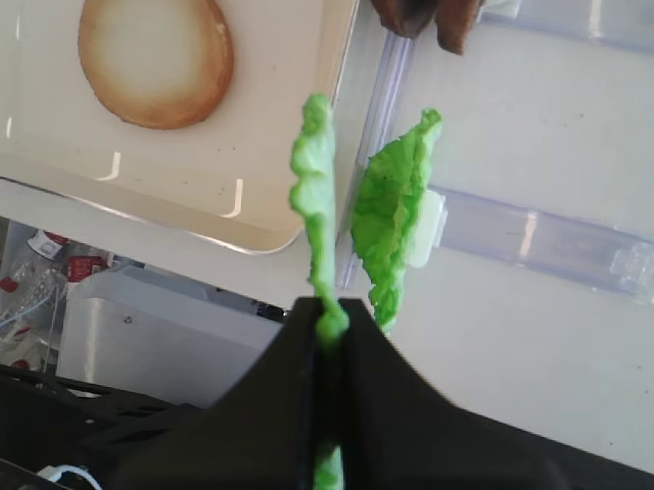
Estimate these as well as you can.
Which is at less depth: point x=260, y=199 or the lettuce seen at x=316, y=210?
The lettuce seen at x=316, y=210

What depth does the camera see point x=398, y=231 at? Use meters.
0.198 m

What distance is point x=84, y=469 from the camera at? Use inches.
15.6 in

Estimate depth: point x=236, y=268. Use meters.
0.330 m

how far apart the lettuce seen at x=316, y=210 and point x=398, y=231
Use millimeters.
93 mm

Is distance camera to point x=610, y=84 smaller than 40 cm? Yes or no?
Yes

